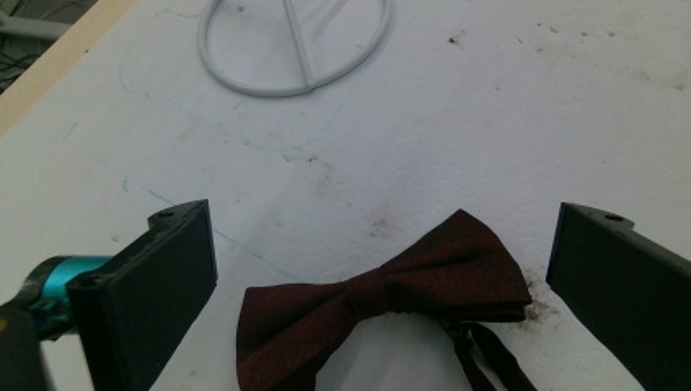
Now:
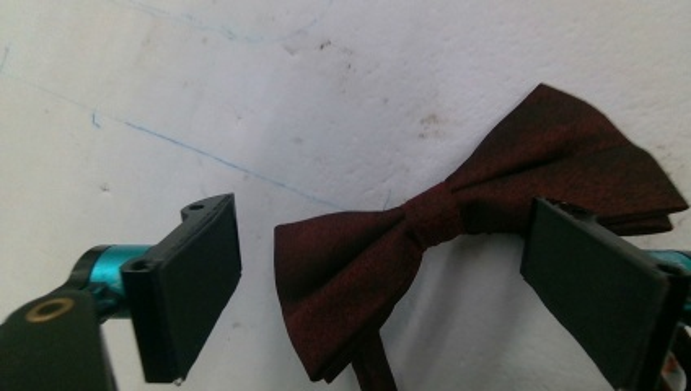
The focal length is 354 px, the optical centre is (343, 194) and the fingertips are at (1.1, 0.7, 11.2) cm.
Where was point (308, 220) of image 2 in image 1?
[274, 286]
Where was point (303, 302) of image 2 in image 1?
[255, 349]
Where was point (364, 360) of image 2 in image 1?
out of view
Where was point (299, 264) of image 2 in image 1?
[258, 320]
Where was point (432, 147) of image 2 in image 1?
[379, 244]
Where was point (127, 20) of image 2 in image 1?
[173, 119]
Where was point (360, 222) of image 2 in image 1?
[312, 290]
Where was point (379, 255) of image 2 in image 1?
[320, 316]
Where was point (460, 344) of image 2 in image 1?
out of view
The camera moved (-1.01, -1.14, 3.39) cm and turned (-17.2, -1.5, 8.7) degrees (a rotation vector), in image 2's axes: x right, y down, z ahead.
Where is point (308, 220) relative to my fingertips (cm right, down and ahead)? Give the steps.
Same point in image 1: (274, 286)
Lens distortion: small
Without the rotation = (274, 286) rotated by (17.2, 1.5, -8.7) degrees = (292, 186)
Shift in y = 186 - 220 = -34 px
Pixels from centre = 186 - 194 = -8 px
Depth = (focal length · move down - pixels from centre · move ahead) / shift = (354 · (-1.14) - (-8) · 3.39) / (-34) = (-403.56 - (-27.12)) / (-34) = -376.44 / (-34) = 11.1 cm
Right of the camera = (x - centre x) · depth / focal length = (308 - 343) · 11.1 / 354 = -1.1 cm
Down from the camera = (y - centre y) · depth / focal length = (220 - 194) · 11.1 / 354 = 0.8 cm
Offset = (right, down, depth) - fingertips = (-1.1, 0.8, 11.1) - (1.1, 0.7, 11.2) = (-2.2, 0.1, -0.1) cm
Between the fingers? maybe
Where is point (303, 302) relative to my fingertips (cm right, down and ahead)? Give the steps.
Same point in image 1: (255, 349)
Lens distortion: small
Without the rotation = (255, 349) rotated by (17.2, 1.5, -8.7) degrees = (286, 243)
Shift in y = 243 - 302 = -59 px
Pixels from centre = 243 - 194 = 49 px
Depth = (focal length · move down - pixels from centre · move ahead) / shift = (354 · (-1.14) - 49 · 3.39) / (-59) = (-403.56 - 166.11) / (-59) = -569.67 / (-59) = 9.7 cm
Right of the camera = (x - centre x) · depth / focal length = (303 - 343) · 9.7 / 354 = -1.1 cm
Down from the camera = (y - centre y) · depth / focal length = (302 - 194) · 9.7 / 354 = 3.0 cm
Offset = (right, down, depth) - fingertips = (-1.1, 3.0, 9.7) - (1.1, 0.7, 11.2) = (-2.2, 2.3, -1.5) cm
Between the fingers? maybe
